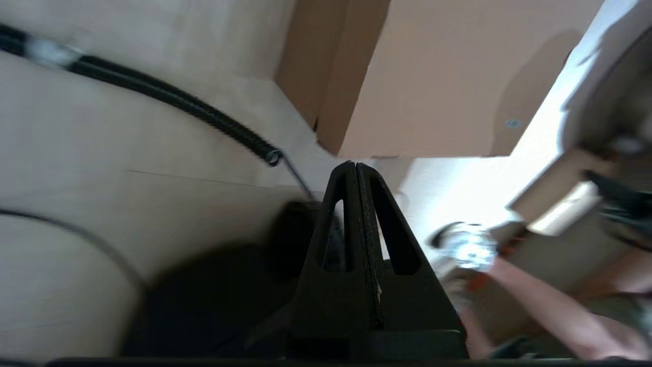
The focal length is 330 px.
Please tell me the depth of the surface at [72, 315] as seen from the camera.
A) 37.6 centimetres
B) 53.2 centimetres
B)
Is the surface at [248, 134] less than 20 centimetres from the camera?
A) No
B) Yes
A)
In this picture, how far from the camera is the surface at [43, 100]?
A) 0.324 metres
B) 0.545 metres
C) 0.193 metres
A)
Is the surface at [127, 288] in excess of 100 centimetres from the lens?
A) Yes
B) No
B)
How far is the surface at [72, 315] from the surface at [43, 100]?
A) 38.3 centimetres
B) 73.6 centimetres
A)
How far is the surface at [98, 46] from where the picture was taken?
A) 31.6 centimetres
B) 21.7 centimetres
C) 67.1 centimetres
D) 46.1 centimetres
A)
